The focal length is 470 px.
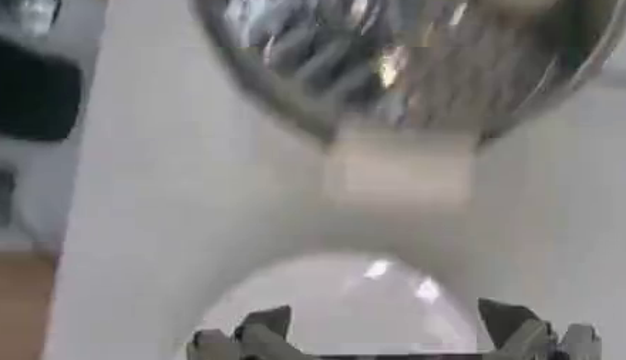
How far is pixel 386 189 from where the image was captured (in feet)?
0.88

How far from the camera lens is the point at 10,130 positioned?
899mm

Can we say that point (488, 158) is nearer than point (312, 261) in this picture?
No

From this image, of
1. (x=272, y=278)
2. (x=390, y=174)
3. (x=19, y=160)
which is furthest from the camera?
(x=19, y=160)

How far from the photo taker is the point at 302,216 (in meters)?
0.46

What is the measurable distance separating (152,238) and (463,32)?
0.32m

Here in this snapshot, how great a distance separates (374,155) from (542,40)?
6.91 inches

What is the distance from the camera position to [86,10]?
1.03m

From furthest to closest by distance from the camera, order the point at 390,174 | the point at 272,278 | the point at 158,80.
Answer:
the point at 158,80
the point at 272,278
the point at 390,174

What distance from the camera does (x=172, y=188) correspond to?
17.94 inches

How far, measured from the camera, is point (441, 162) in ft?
0.88

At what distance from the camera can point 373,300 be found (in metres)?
0.44

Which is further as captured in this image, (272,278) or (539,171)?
(539,171)

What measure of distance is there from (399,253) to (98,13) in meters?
0.88

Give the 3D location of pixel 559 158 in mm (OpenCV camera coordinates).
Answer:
(271, -24, 482)

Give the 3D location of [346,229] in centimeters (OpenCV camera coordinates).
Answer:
(3.4, 4.9, 45.7)

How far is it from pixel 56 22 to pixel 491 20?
38.36 inches

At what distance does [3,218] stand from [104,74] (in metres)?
0.63

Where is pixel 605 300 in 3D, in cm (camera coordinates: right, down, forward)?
(31.4, 12.9, 45.8)

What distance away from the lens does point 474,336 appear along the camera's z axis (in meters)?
0.42

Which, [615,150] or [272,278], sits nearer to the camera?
[272,278]

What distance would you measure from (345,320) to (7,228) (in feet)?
2.58

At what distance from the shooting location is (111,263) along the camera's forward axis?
44.1 cm
